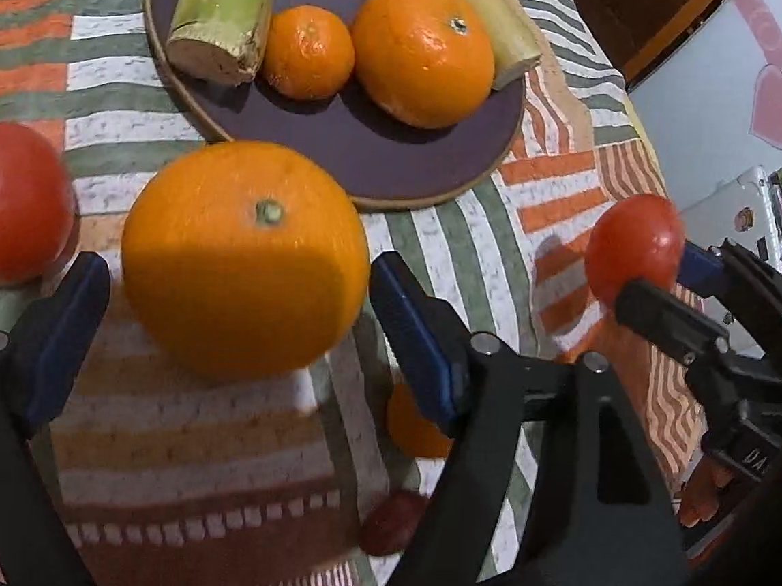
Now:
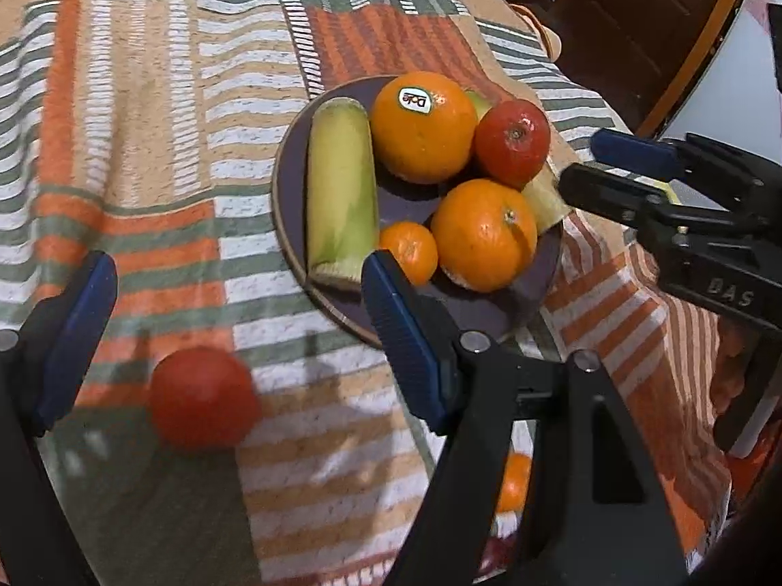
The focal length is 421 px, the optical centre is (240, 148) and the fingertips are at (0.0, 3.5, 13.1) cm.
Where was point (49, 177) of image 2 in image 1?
out of view
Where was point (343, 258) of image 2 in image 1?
[208, 18]
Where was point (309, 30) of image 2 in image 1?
out of view
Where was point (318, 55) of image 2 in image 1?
out of view
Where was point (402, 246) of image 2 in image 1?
[302, 33]
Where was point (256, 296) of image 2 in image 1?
[102, 82]
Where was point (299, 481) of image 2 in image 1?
[120, 354]
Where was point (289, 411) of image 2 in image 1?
[119, 243]
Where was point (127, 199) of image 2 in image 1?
out of view
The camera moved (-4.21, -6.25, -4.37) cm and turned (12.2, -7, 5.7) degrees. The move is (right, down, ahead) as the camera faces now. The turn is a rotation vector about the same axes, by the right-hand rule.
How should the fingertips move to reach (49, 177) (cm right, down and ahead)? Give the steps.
Same point in image 1: out of view, so can't triangulate
Depth by eye ≈ 20.4 cm
Right of the camera ≈ -10.1 cm
Down from the camera ≈ 1.5 cm
Offset = (right, down, depth) - fingertips = (-10.1, 1.5, 20.4) - (0.0, 3.5, 13.1) = (-10.1, -2.0, 7.3) cm
Between the fingers? no
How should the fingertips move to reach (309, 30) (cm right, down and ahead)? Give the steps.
Same point in image 1: out of view, so can't triangulate
Depth by eye ≈ 33.8 cm
Right of the camera ≈ 5.7 cm
Down from the camera ≈ -9.8 cm
Offset = (right, down, depth) - fingertips = (5.7, -9.8, 33.8) - (0.0, 3.5, 13.1) = (5.7, -13.3, 20.7) cm
Between the fingers? no
